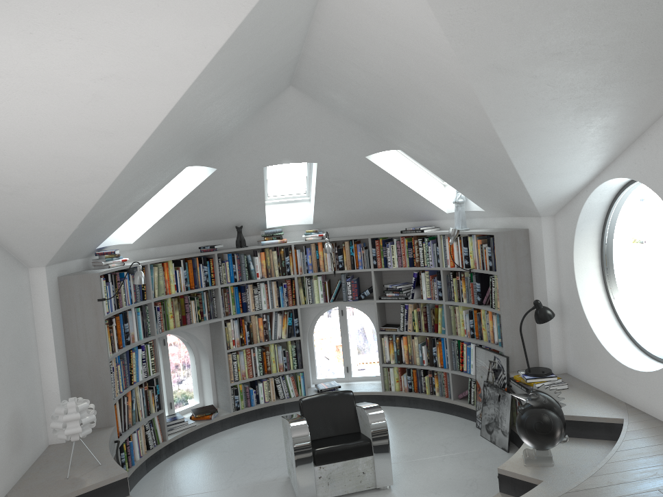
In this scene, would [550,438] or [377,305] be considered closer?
[550,438]

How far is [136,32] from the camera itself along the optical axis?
2.60 meters

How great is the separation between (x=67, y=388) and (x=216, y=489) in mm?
1589

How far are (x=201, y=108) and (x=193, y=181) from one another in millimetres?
2509

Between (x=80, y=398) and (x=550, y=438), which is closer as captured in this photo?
(x=550, y=438)

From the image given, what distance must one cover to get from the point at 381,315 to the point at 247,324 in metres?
1.61

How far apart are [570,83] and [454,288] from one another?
3451mm

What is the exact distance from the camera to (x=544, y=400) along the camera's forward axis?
4.21 metres

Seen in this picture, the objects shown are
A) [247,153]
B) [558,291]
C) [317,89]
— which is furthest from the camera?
[247,153]

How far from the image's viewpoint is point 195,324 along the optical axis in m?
6.78

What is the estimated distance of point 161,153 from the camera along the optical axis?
4058 millimetres

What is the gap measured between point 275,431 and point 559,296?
3391mm

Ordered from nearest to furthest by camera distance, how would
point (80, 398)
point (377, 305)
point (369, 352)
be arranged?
point (80, 398) → point (377, 305) → point (369, 352)

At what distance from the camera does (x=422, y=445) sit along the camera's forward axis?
606 cm

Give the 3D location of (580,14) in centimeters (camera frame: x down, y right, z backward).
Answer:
(-113, 120, -289)

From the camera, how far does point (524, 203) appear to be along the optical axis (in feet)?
17.6

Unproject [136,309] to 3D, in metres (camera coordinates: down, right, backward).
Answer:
(0.62, -1.97, -6.16)

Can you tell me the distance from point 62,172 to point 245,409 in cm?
429

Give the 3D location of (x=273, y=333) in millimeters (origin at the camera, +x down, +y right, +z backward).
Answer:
(1016, -691, -7339)

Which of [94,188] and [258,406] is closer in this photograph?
[94,188]

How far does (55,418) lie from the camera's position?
447 cm

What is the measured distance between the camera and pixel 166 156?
430 cm

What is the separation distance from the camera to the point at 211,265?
6992 millimetres
